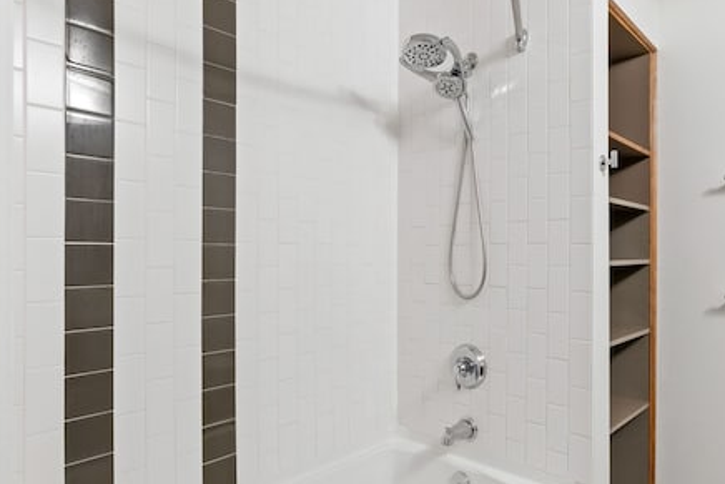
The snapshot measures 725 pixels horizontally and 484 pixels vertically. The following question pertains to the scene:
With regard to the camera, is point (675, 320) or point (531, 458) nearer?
point (531, 458)

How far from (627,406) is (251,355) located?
1.46 metres

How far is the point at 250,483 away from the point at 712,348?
1718mm

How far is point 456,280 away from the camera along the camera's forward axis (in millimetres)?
1767

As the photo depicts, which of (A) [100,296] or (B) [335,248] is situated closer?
(A) [100,296]

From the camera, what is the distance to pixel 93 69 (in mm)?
1285

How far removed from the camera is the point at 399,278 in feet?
6.43

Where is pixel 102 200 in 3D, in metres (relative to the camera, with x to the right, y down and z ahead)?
(-0.60, -0.09, 1.29)

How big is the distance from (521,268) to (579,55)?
0.66m

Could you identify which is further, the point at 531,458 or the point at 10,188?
the point at 531,458

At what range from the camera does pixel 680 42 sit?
1.94m

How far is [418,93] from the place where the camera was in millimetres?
1930

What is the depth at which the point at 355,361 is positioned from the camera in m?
1.81

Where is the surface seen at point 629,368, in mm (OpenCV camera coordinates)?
(1131, 535, 2031)

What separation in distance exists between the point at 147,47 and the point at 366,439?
1387 mm

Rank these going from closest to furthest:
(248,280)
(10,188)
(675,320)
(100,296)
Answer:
(10,188) → (100,296) → (248,280) → (675,320)

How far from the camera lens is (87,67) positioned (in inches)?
50.3

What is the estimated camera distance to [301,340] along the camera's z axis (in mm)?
1657

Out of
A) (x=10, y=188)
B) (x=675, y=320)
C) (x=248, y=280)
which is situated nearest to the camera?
(x=10, y=188)

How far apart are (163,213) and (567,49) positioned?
1.23 meters

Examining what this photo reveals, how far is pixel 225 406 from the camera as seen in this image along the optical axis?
1.47 m

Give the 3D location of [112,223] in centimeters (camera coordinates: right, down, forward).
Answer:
(-58, -4, 130)

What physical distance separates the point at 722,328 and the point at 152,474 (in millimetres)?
1959
